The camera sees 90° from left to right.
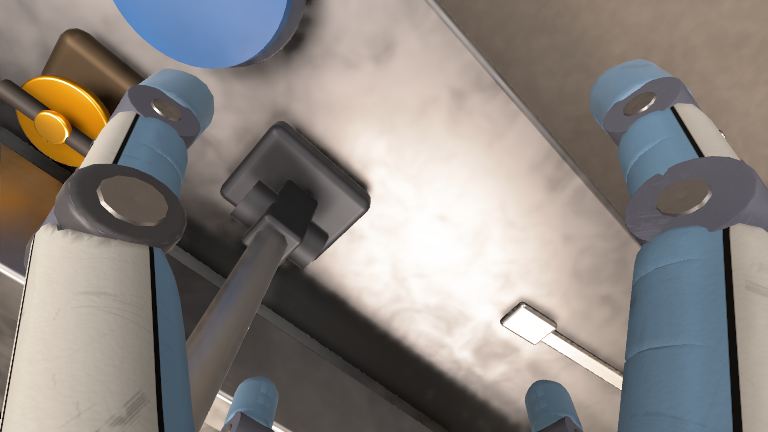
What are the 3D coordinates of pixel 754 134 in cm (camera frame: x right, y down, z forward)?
(126.8, -27.9, 132.5)

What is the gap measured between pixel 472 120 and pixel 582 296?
1.102 feet

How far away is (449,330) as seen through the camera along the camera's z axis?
64.2cm

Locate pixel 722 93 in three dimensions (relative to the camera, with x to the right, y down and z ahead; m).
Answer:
(1.108, -0.401, 1.267)

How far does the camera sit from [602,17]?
1.178m

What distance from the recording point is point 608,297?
0.600 meters

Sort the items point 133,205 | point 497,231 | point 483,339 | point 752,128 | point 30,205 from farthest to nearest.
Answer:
point 752,128 > point 483,339 > point 497,231 > point 30,205 > point 133,205

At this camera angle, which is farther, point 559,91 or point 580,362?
point 559,91

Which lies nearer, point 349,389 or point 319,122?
point 319,122

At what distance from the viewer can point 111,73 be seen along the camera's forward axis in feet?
1.432

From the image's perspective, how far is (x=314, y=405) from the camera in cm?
49.6

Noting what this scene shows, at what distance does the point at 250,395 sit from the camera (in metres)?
0.155

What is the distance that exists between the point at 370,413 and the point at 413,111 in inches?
16.72

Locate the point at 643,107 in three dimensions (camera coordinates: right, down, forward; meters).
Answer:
(0.055, -0.023, 0.082)

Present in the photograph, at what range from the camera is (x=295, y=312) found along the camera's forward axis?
635mm

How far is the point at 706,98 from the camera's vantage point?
127.6 cm

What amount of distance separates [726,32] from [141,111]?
5.410 feet

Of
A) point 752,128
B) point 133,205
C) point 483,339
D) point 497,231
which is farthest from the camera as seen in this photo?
point 752,128

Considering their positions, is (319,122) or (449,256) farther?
(449,256)

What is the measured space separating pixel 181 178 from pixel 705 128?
10.1cm

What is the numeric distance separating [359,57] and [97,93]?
0.305 meters

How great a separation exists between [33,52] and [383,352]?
63.4cm

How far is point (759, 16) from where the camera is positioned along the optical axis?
116.3cm
